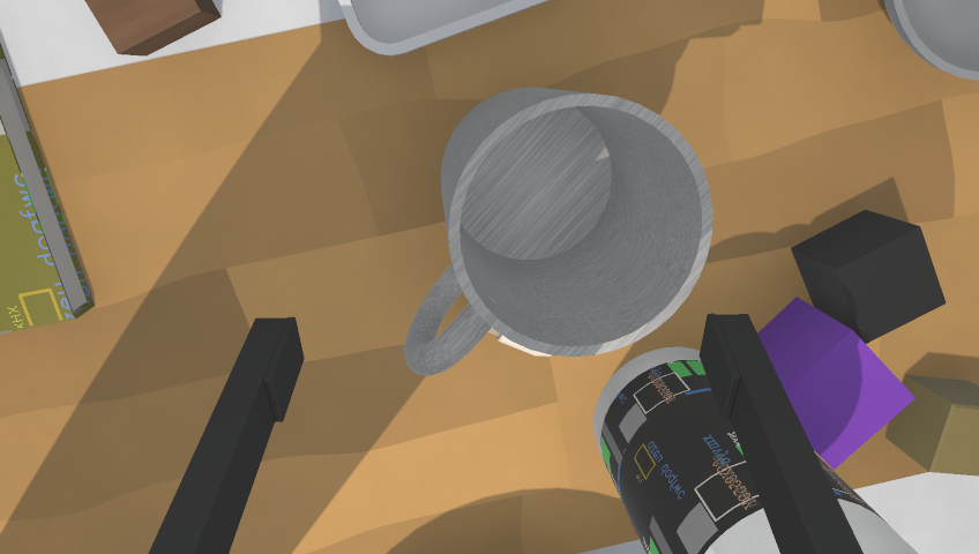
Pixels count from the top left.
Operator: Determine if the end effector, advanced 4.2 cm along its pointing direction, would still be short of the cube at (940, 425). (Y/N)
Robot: Y.
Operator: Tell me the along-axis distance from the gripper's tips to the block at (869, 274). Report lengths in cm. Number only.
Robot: 11.0
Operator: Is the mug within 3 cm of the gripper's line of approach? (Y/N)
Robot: N.
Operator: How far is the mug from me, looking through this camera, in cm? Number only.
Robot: 28.8
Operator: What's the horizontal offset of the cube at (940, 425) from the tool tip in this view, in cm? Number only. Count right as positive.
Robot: 18.8
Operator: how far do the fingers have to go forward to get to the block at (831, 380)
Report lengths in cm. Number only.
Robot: 8.9
